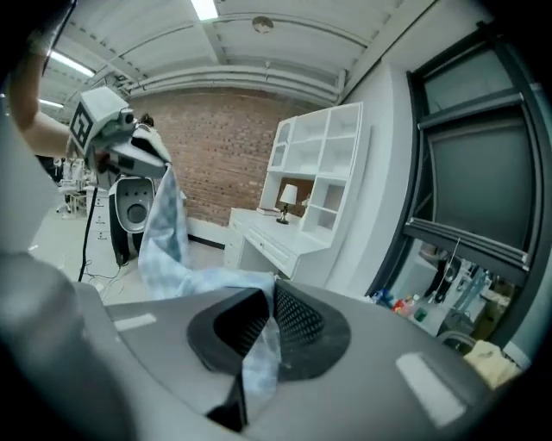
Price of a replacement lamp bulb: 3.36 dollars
(1) how far away is the red-brown brick wall at (225, 139) from the camera in this shot
Tell me briefly.
Solution: Roughly 64.7 inches.
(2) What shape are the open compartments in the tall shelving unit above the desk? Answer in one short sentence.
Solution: The open compartments are rectangular.
(3) Could you estimate how far the spot at (305, 174) is from the camera? Answer in a sentence.
Solution: It's roughly 43.6 inches from the lens.
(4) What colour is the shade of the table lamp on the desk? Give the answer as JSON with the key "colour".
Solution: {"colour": "white"}
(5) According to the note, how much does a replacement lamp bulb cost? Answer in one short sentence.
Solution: A replacement lamp bulb costs 3.36 dollars.
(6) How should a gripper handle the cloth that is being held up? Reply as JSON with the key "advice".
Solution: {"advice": "Pinch the fabric firmly and move it slowly so it doesn't slip or snag."}
(7) what is distance of the spot at (231, 105) to the camera
Tell me briefly.
Solution: Depth: 60.6 inches.
